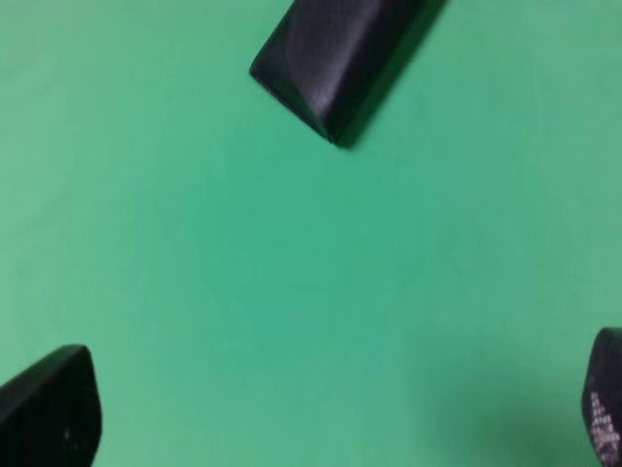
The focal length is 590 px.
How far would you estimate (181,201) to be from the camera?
38.5 cm

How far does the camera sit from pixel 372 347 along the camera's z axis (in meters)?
0.355

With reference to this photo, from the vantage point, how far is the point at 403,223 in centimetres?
35.7

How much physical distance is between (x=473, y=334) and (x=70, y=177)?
27.9 cm

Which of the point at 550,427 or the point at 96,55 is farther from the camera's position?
the point at 96,55

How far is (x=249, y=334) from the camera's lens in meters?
0.369

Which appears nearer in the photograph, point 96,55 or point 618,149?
point 618,149

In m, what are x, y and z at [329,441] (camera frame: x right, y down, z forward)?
(0.012, 0.126, 0.355)

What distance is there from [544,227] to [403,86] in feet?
0.389

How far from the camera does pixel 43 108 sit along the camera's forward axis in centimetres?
40.8

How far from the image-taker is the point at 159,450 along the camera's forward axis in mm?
373

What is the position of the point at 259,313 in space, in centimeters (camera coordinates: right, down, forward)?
(-3.1, 5.2, 36.9)

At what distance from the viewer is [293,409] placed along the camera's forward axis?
1.182 ft

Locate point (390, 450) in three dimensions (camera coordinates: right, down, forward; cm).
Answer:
(4.7, 12.9, 34.8)

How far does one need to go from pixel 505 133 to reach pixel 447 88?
0.146 feet

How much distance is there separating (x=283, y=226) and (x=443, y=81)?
0.132 meters

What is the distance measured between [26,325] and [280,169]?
0.199 meters

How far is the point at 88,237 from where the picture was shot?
0.394m

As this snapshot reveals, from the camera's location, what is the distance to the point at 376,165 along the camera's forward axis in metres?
0.364

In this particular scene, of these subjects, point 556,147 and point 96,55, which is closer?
point 556,147

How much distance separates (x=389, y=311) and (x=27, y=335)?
0.786 ft
